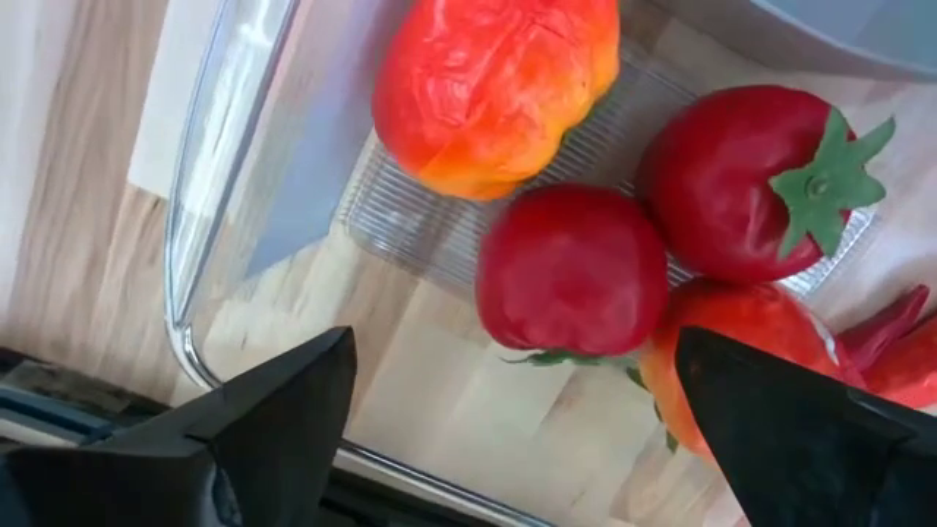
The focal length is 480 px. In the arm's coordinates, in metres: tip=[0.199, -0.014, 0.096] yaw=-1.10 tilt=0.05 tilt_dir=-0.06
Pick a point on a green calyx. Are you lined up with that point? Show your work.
Green calyx: pixel (827, 188)
Where the gripper would land: (502, 290)
Gap right in the picture ~ 0.094 m
Gap up in the picture ~ 0.032 m
Picture right, in the arm's axes = (cos(yaw), sin(yaw)) = (cos(-1.10), sin(-1.10)) = (0.454, -0.891)
Picture up, in the arm's axes = (-sin(yaw), cos(yaw)) = (0.891, 0.454)
Move = gap right * picture right + gap up * picture up = 0.094 * (0.454, -0.891) + 0.032 * (0.891, 0.454) = (0.071, -0.069) m
Target = tip + move = (0.199, -0.014) + (0.071, -0.069) = (0.270, -0.083) m
Distance to move = sqrt(0.071**2 + (-0.069)**2) = 0.099 m
Lined up (within 0.02 m)? 0.099 >= 0.02, so no
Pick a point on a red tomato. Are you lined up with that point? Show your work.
Red tomato: pixel (571, 283)
Where the gripper would land: (502, 290)
Gap right in the picture ~ 0.021 m
Gap up in the picture ~ 0.003 m
Picture right, in the arm's axes = (cos(yaw), sin(yaw)) = (cos(-1.10), sin(-1.10)) = (0.454, -0.891)
Picture up, in the arm's axes = (-sin(yaw), cos(yaw)) = (0.891, 0.454)
Move = gap right * picture right + gap up * picture up = 0.021 * (0.454, -0.891) + 0.003 * (0.891, 0.454) = (0.012, -0.017) m
Target = tip + move = (0.199, -0.014) + (0.012, -0.017) = (0.211, -0.031) m
Distance to move = sqrt(0.012**2 + (-0.017)**2) = 0.021 m
Lined up (within 0.02 m)? 0.021 >= 0.02, so no
